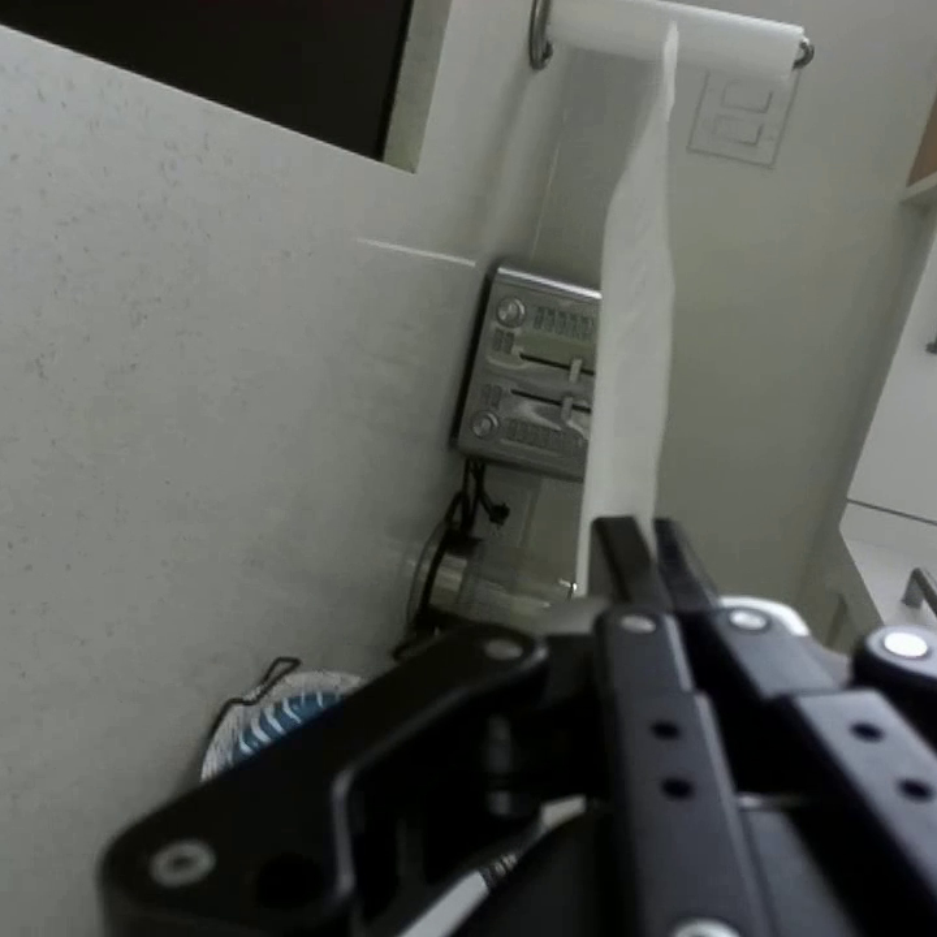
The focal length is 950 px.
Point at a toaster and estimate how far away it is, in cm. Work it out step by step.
Pixel: (526, 371)
Endpoints: (514, 467), (552, 279)
Size in pixels = √((552 − 514)² + (467 − 279)²) = 192 px
True size ≈ 23.9 cm
Depth = focal length × true size ÷ size in pixels = 950 × 23.9 ÷ 192 = 118.3 cm
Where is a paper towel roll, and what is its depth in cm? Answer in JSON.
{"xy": [720, 40], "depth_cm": 105.2}
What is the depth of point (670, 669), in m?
0.113
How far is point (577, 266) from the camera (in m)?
1.435
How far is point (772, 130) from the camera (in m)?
1.319
